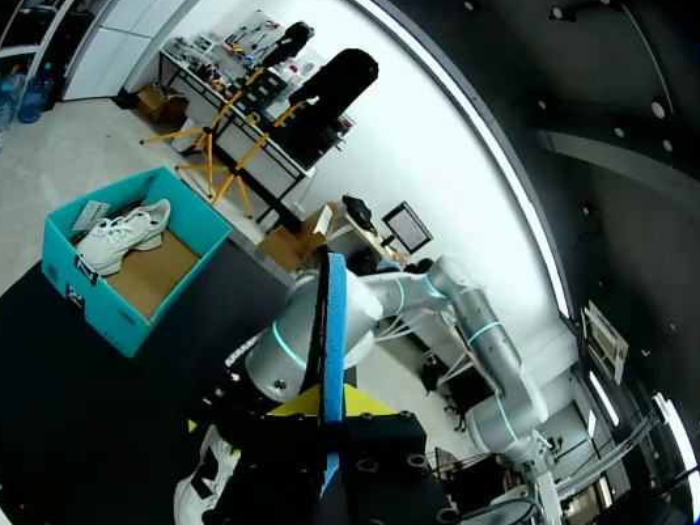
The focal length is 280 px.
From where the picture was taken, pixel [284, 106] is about 2.5 m away.
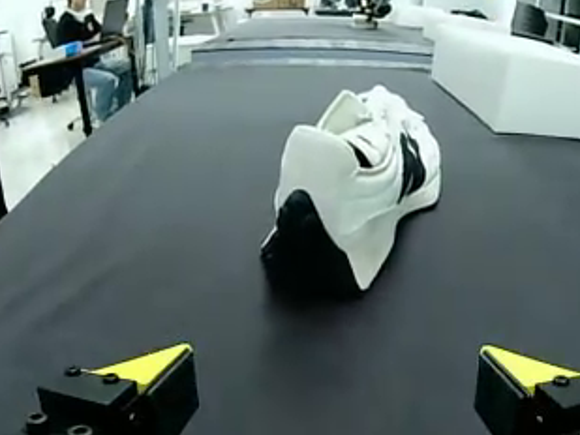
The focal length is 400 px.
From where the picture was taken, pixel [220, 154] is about 0.5 m away.
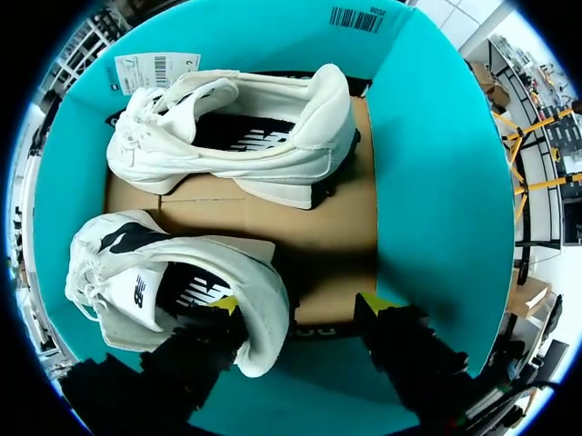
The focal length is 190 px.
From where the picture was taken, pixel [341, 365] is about 0.1 m away.
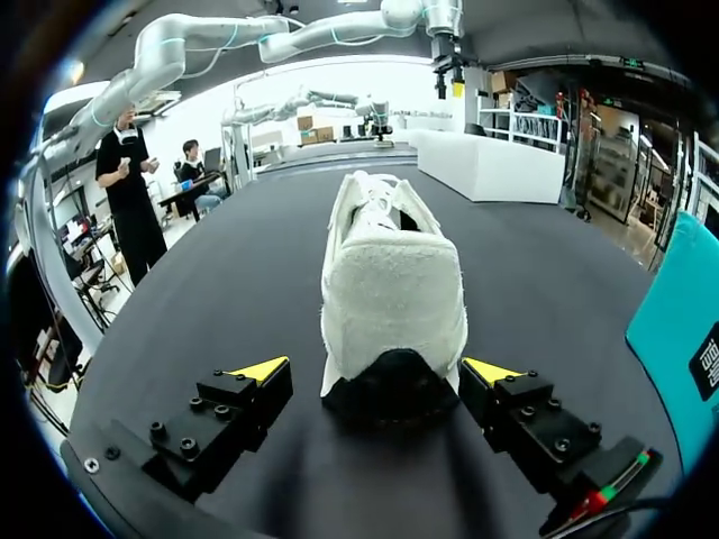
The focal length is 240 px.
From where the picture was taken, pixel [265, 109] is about 1.3 m away.
